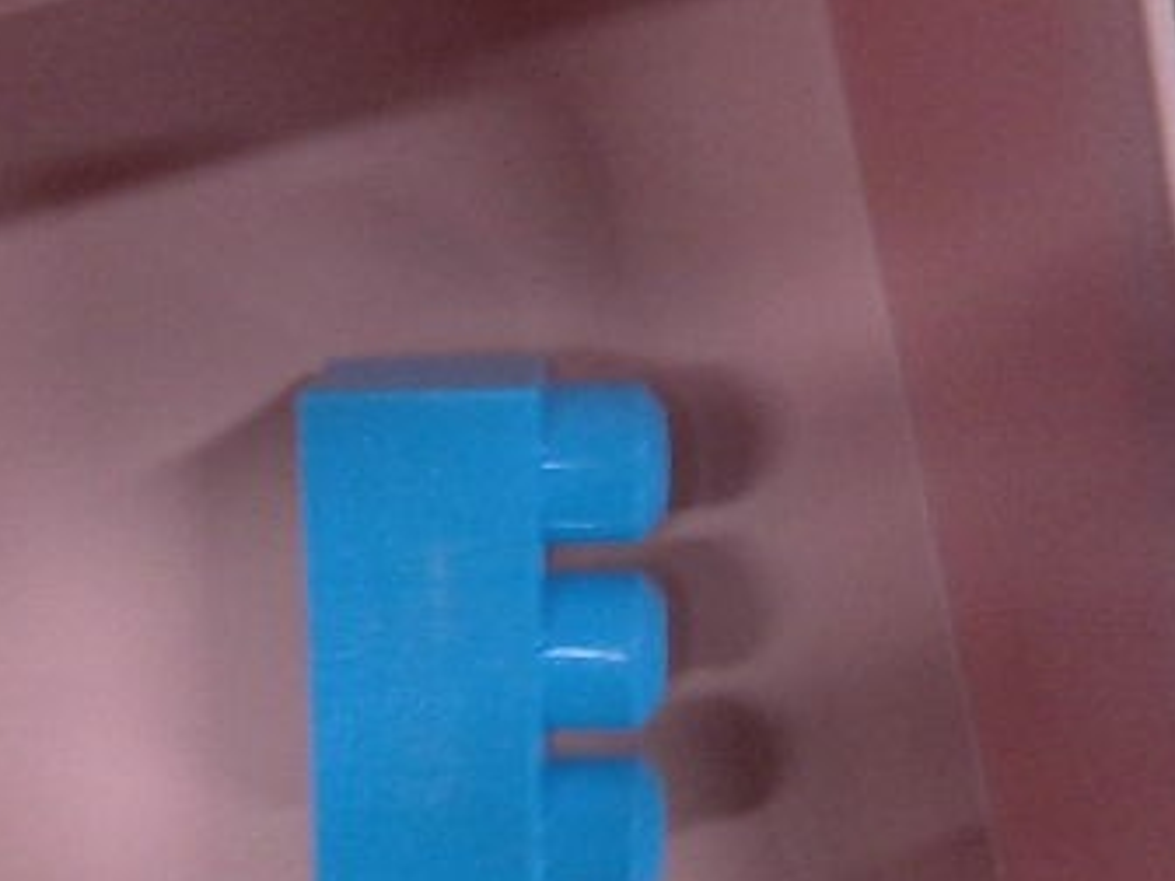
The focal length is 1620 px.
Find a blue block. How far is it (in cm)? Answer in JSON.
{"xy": [459, 652], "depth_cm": 26.8}
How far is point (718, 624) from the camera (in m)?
0.318
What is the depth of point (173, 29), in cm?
26.6
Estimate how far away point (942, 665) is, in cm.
33.2
